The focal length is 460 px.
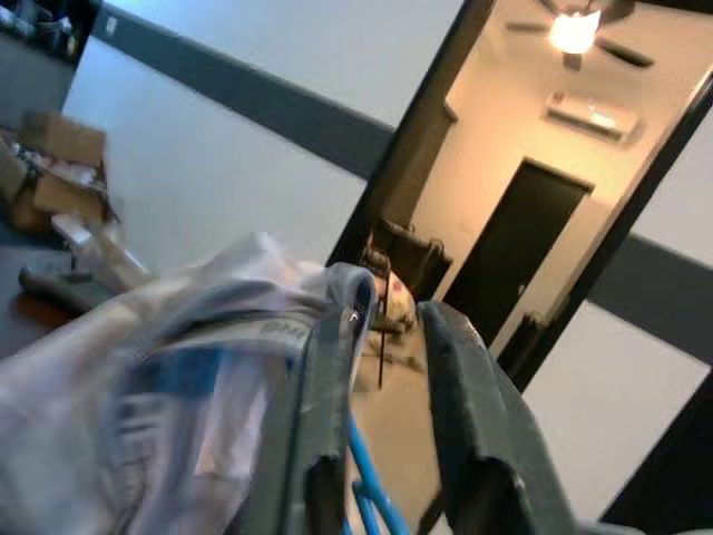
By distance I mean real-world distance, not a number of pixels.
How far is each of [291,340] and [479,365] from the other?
5.3 centimetres

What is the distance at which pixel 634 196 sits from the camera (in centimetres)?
117.6

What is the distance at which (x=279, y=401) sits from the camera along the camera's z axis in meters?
0.074

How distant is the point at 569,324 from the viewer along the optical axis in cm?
119.9

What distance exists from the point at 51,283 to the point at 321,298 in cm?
64.5

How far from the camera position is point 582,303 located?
1.194m

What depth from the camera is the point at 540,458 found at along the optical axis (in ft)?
0.214

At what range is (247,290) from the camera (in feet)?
0.424

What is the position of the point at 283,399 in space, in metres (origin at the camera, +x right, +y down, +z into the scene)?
(-0.012, 0.023, 0.074)

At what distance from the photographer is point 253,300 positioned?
129mm

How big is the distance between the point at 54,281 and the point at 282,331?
0.647 m

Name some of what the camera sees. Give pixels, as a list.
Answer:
- white shirt [183,323]

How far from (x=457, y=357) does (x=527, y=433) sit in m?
0.017

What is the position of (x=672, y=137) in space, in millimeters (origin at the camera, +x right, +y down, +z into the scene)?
(816, -323, 1157)

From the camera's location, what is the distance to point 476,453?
65 millimetres
